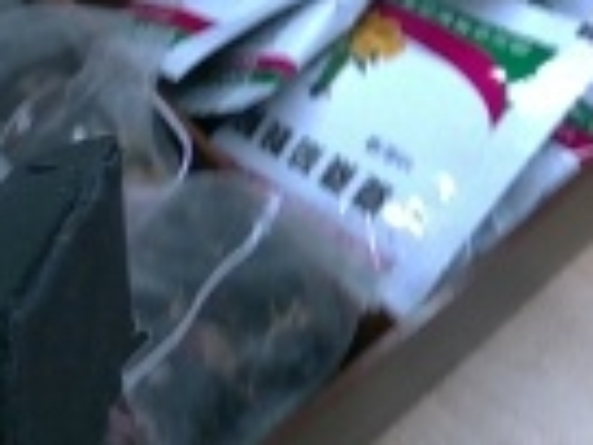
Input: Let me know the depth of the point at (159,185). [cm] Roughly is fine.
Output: 17
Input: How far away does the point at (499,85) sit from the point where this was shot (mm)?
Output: 191
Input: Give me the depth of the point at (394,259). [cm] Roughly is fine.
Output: 18
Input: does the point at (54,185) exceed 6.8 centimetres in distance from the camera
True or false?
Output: true
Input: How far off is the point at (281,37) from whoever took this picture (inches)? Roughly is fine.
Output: 8
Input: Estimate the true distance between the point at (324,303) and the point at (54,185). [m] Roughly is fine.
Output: 0.08
